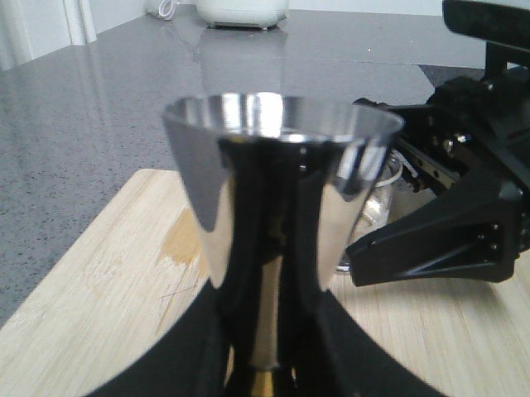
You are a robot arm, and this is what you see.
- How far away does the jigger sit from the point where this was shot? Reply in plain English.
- Maybe 5.8 centimetres.
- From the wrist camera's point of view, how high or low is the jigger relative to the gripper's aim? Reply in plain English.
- Approximately 5.3 centimetres up.
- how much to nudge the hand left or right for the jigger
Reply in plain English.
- 0.2 centimetres to the right.
